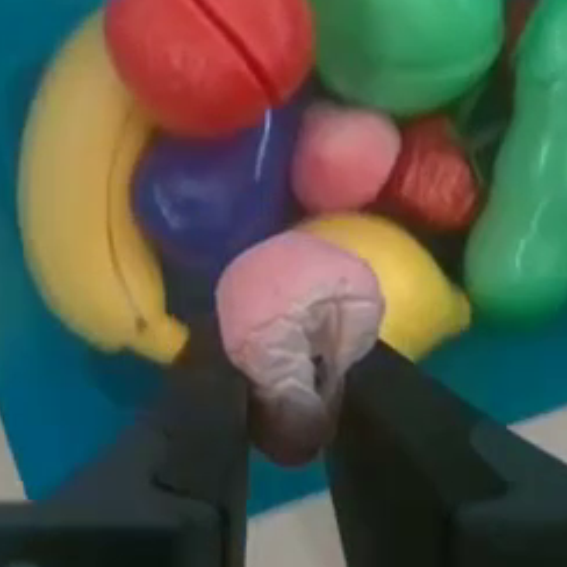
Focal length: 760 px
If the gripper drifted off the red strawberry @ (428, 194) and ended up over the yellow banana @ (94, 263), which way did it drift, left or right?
Left
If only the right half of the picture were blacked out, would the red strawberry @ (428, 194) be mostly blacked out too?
Yes
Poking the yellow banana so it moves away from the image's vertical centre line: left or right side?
Right
